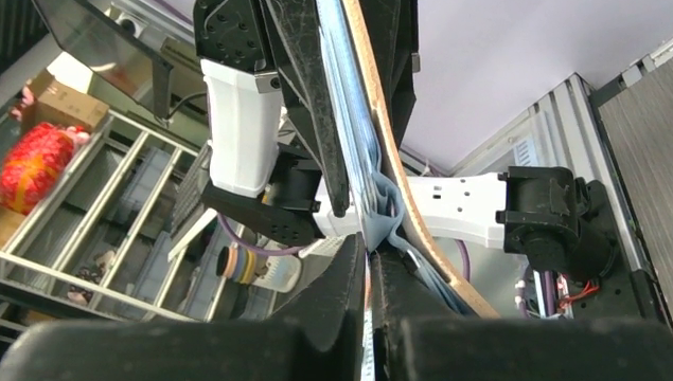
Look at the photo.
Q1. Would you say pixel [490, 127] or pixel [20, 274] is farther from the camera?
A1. Pixel [20, 274]

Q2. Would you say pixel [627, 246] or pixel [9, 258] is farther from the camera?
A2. Pixel [9, 258]

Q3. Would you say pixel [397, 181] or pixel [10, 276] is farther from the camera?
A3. Pixel [10, 276]

